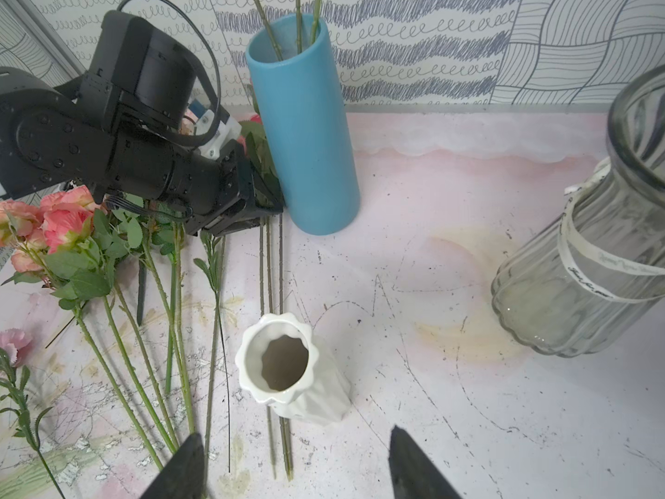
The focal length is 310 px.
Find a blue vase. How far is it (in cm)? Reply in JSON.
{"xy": [298, 83], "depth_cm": 25.5}
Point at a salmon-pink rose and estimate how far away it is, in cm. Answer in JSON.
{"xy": [11, 217], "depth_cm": 46.6}
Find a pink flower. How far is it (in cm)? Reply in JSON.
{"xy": [11, 339], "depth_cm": 44.3}
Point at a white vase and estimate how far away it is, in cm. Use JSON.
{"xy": [313, 399], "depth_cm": 19.6}
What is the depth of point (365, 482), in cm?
29.5
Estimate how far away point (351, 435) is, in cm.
31.5
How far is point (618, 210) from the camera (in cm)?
17.6
